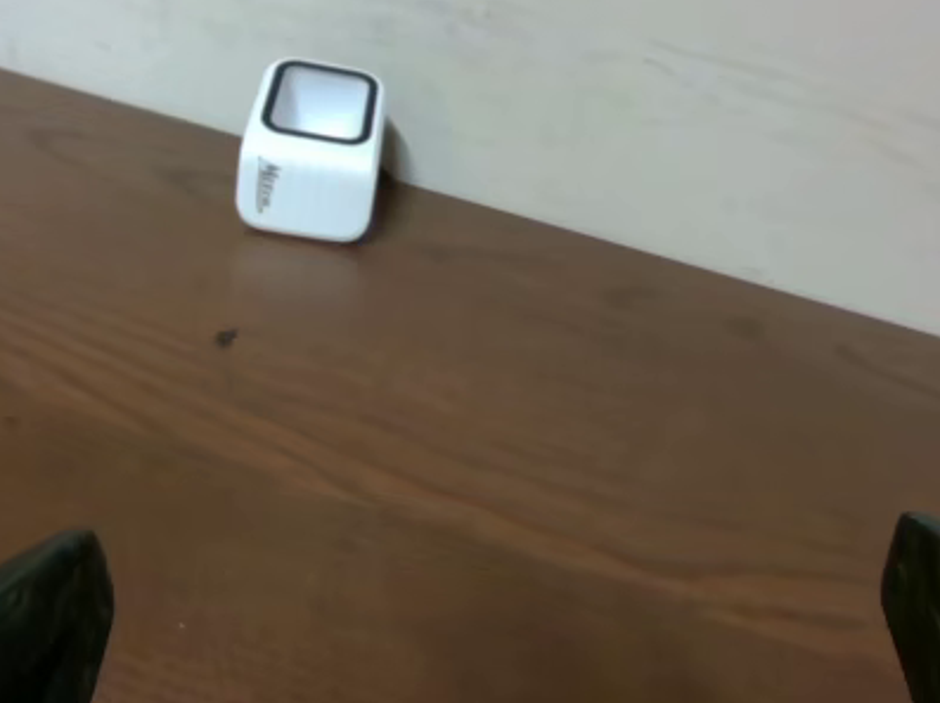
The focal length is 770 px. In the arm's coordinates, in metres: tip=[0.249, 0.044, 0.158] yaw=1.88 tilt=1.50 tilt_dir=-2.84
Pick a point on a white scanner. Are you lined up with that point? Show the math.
White scanner: pixel (313, 155)
Where the gripper would land if lowered straight down: below the picture
Offset right in the picture: about -0.096 m
Offset up in the picture: about 0.409 m
Picture right, in the arm's axes = (cos(yaw), sin(yaw)) = (cos(1.88), sin(1.88)) = (-0.304, 0.953)
Picture up, in the arm's axes = (-sin(yaw), cos(yaw)) = (-0.953, -0.304)
Move = offset right * picture right + offset up * picture up = -0.096 * (-0.304, 0.953) + 0.409 * (-0.953, -0.304) = (-0.361, -0.216) m
Goal = tip + move = (0.249, 0.044) + (-0.361, -0.216) = (-0.112, -0.172) m
Distance to move = sqrt((-0.361)^2 + (-0.216)^2) = 0.421 m
Lined up (within 0.02 m)? 0.421 >= 0.02, so no
